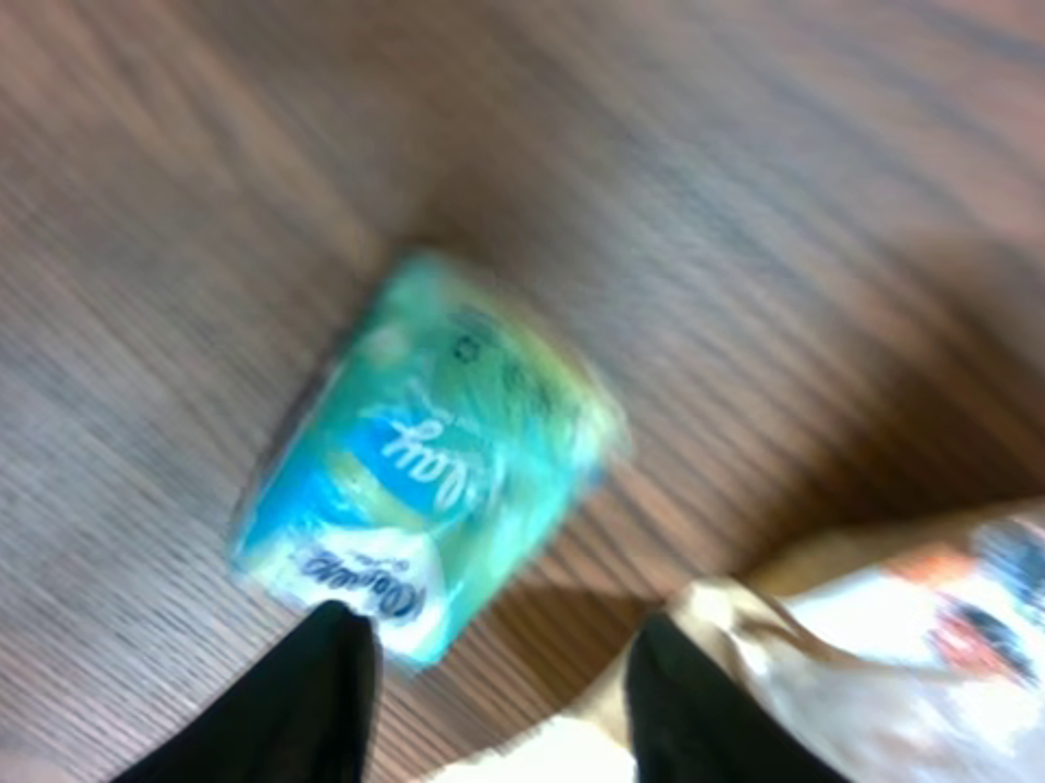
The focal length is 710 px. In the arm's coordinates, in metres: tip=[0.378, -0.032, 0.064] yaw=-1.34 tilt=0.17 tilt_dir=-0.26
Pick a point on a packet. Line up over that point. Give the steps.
Packet: at (464, 425)
Going straight down, the gripper lands at: (473, 512)
Offset right in the picture ≈ -0.002 m
Offset up in the picture ≈ 0.017 m
Picture right, in the arm's axes = (cos(yaw), sin(yaw)) = (cos(-1.34), sin(-1.34)) = (0.229, -0.973)
Picture up, in the arm's axes = (-sin(yaw), cos(yaw)) = (0.973, 0.229)
Move = offset right × picture right + offset up × picture up = -0.002 × (0.229, -0.973) + 0.017 × (0.973, 0.229) = (0.016, 0.006) m
New position = tip + move = (0.378, -0.032) + (0.016, 0.006) = (0.394, -0.026) m
Length of the move = √(0.016² + 0.006²) = 0.017 m
Lined up before the move (within 0.02 m)? 0.017 < 0.02, so yes
